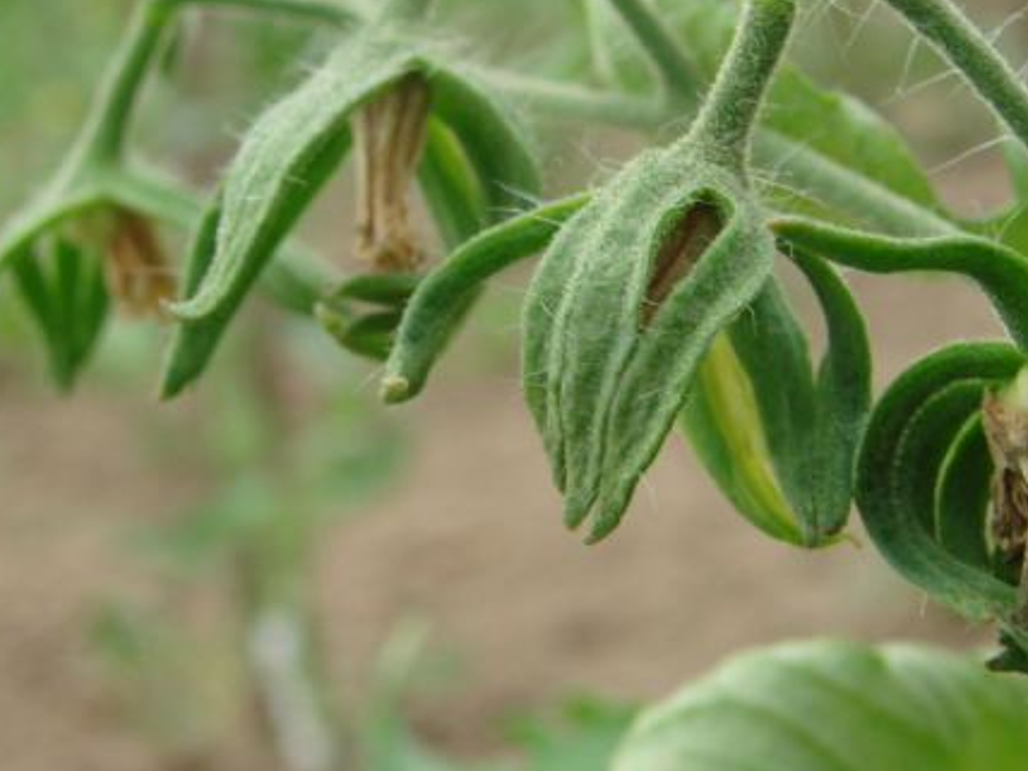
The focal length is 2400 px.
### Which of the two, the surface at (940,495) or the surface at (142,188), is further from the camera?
surface at (142,188)

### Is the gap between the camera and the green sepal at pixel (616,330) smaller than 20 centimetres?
Yes

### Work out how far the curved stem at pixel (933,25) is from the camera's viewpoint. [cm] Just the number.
8.0

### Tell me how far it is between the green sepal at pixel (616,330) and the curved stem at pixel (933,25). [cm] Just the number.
1.5

